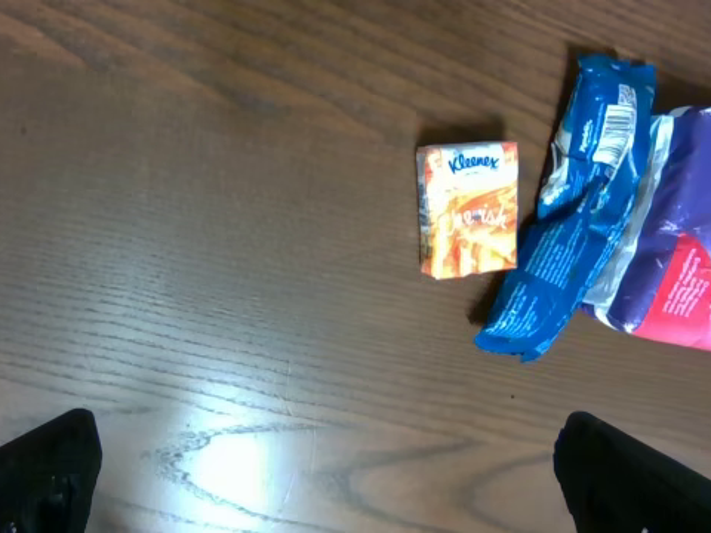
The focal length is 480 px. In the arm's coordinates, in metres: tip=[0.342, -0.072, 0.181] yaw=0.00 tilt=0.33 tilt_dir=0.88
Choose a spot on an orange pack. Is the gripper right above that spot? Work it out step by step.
Orange pack: pixel (467, 172)
Going straight down, the gripper lands at: (252, 260)
Error right in the picture ≈ 0.113 m
Error up in the picture ≈ 0.051 m
Picture right, in the arm's axes = (cos(yaw), sin(yaw)) = (cos(0.00), sin(0.00)) = (1.000, 0.000)
Picture up, in the arm's axes = (-sin(yaw), cos(yaw)) = (0.000, 1.000)
Move = error right × picture right + error up × picture up = 0.113 × (1.000, 0.000) + 0.051 × (0.000, 1.000) = (0.113, 0.051) m
Goal = tip + move = (0.342, -0.072) + (0.113, 0.051) = (0.455, -0.021) m
Distance to move = √(0.113² + 0.051²) = 0.124 m
Lined up (within 0.02 m)? 0.124 ≥ 0.02, so no
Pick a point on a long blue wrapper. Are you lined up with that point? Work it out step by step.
Long blue wrapper: pixel (603, 138)
Going straight down, the gripper lands at: (252, 260)
Error right in the picture ≈ 0.193 m
Error up in the picture ≈ 0.071 m
Picture right, in the arm's axes = (cos(yaw), sin(yaw)) = (cos(0.00), sin(0.00)) = (1.000, 0.000)
Picture up, in the arm's axes = (-sin(yaw), cos(yaw)) = (0.000, 1.000)
Move = error right × picture right + error up × picture up = 0.193 × (1.000, 0.000) + 0.071 × (0.000, 1.000) = (0.193, 0.071) m
Goal = tip + move = (0.342, -0.072) + (0.193, 0.071) = (0.535, -0.001) m
Distance to move = √(0.193² + 0.071²) = 0.206 m
Lined up (within 0.02 m)? 0.206 ≥ 0.02, so no
